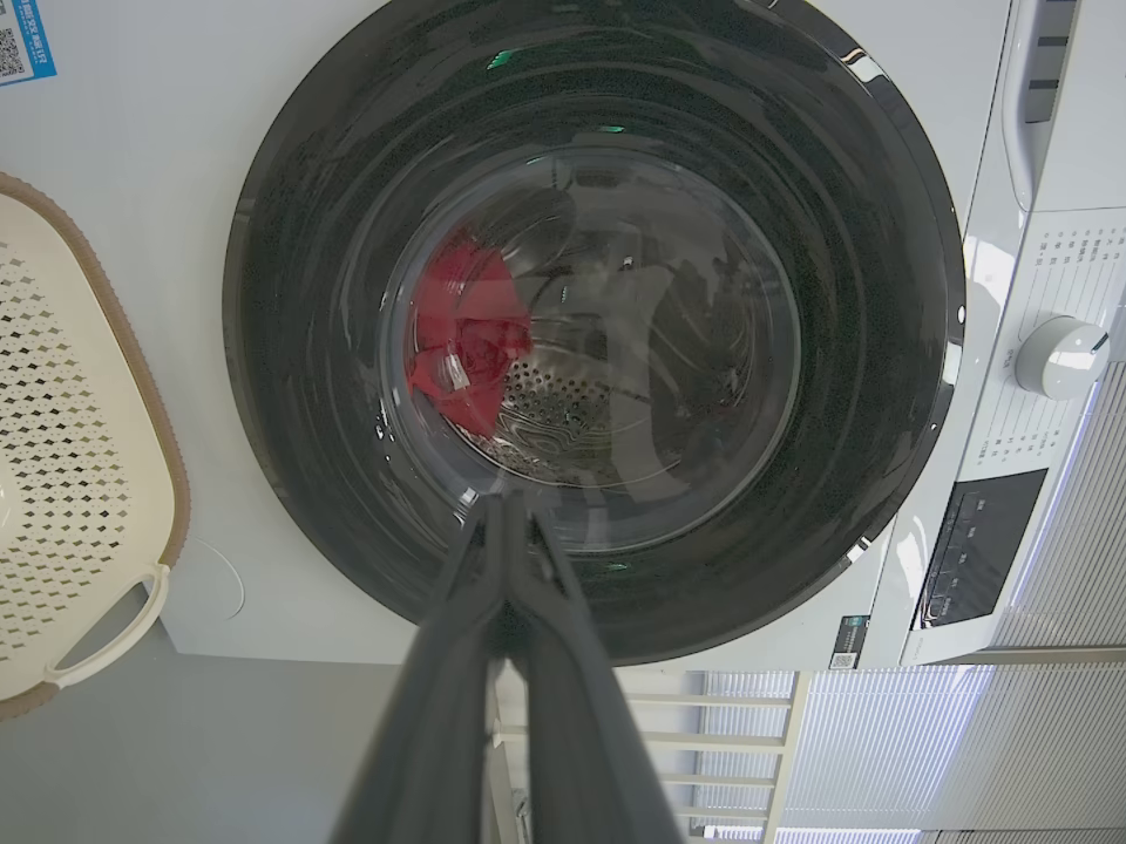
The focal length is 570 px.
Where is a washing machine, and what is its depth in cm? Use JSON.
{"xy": [775, 332], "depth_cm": 37.3}
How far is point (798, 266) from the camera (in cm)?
34.0
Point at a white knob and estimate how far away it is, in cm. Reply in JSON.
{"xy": [1063, 355], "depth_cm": 34.6}
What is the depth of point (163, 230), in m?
0.37
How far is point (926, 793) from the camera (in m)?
1.46
